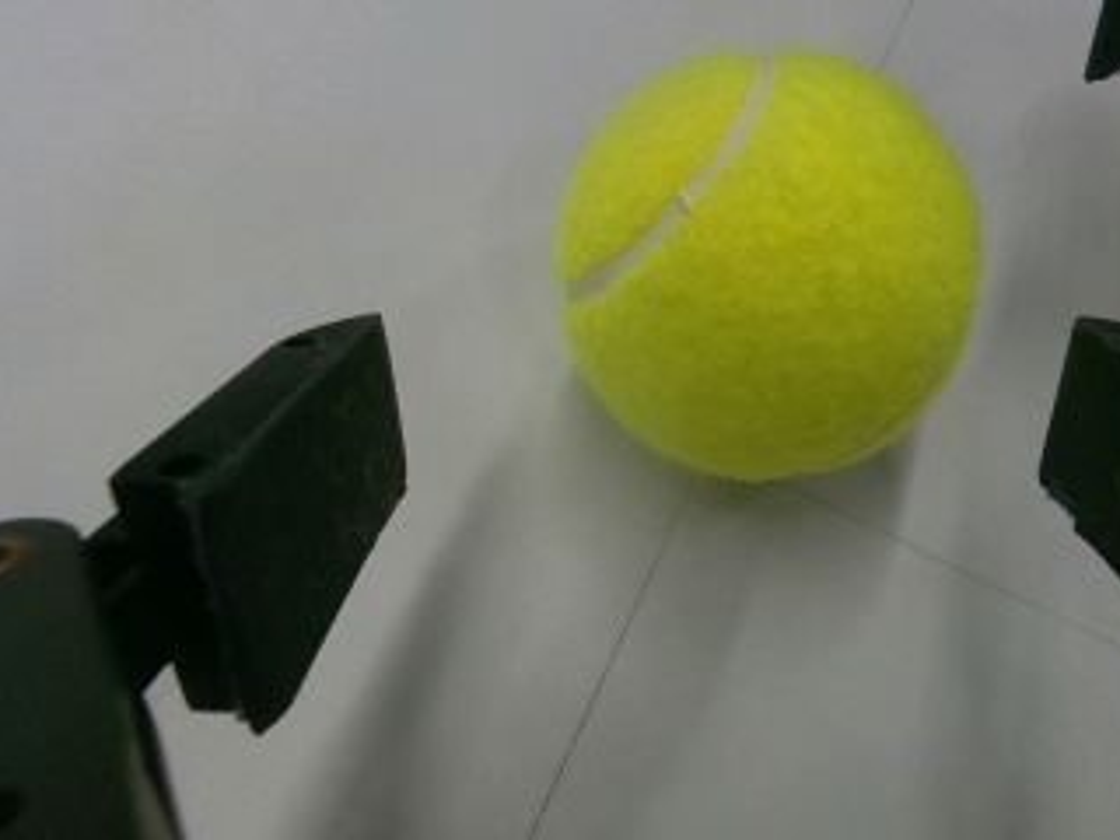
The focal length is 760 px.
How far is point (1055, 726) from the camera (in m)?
0.134
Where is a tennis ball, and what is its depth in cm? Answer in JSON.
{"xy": [771, 232], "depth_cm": 9.4}
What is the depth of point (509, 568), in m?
0.128
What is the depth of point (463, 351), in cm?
14.5
